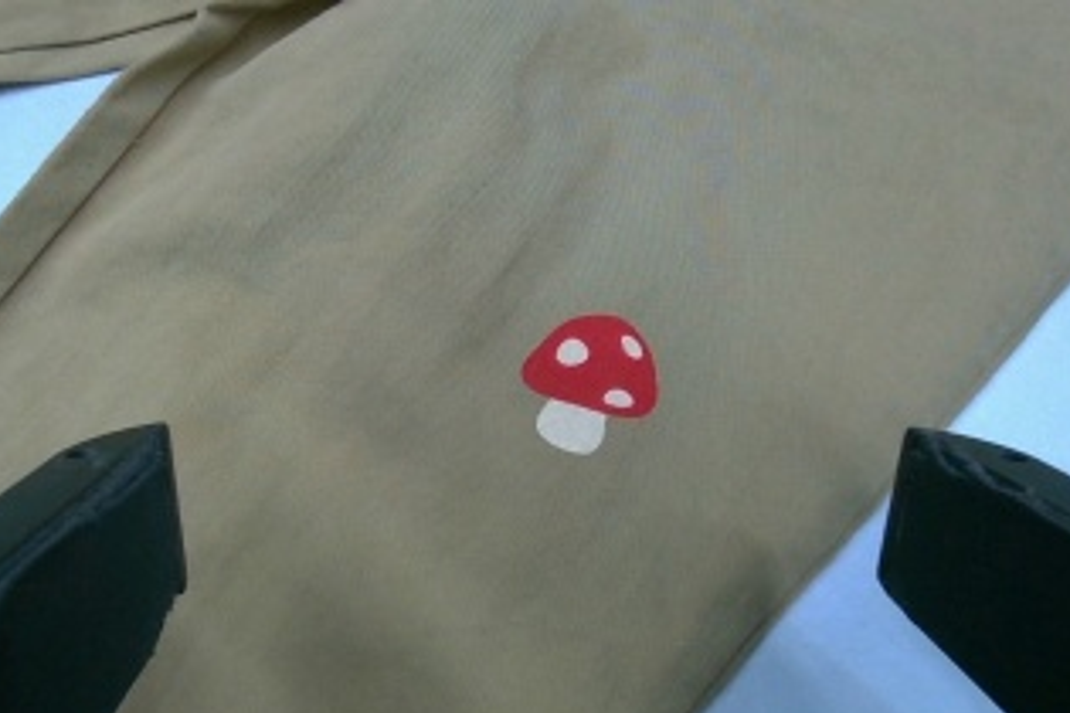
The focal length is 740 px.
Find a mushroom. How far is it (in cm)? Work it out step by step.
Pixel: (592, 364)
Edges: (539, 415), (644, 340)
Apparent size = sqrt((644 - 539)^2 + (415 - 340)^2) = 129 px
Real size: about 2.5 cm
Distance from the camera = focal length * real size / apparent size = 740 * 2.5 / 129 = 14.3 cm
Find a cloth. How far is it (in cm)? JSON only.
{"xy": [395, 205], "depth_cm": 15.1}
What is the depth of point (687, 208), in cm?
14.9
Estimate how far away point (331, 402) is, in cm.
13.2
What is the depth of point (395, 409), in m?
0.131
